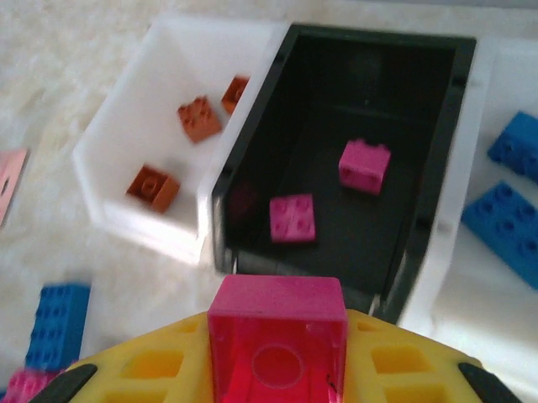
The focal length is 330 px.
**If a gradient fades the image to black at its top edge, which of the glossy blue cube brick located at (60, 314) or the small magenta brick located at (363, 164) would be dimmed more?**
The small magenta brick

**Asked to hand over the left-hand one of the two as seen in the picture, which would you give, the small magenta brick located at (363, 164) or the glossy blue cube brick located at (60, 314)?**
The glossy blue cube brick

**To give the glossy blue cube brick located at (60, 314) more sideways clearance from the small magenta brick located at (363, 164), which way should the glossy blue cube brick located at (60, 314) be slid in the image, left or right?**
Left

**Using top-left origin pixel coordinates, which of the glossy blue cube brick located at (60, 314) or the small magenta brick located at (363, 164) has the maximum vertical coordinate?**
The glossy blue cube brick

